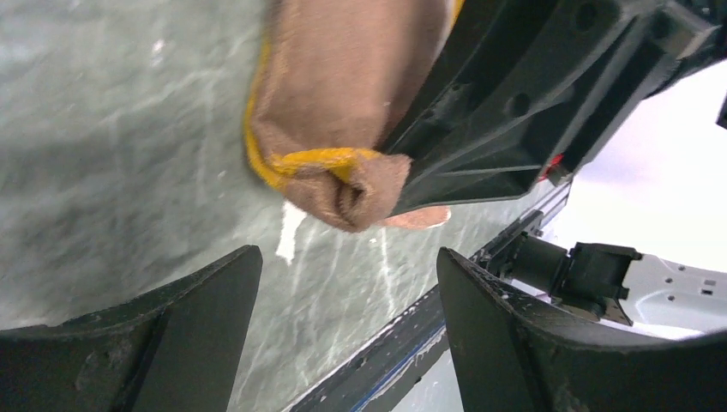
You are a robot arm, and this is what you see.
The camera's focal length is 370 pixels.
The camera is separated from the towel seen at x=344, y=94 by 16.4 cm.
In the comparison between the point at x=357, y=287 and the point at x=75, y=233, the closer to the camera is the point at x=75, y=233.
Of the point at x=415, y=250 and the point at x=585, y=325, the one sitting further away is the point at x=415, y=250.
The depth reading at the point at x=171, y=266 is 14.7 cm.
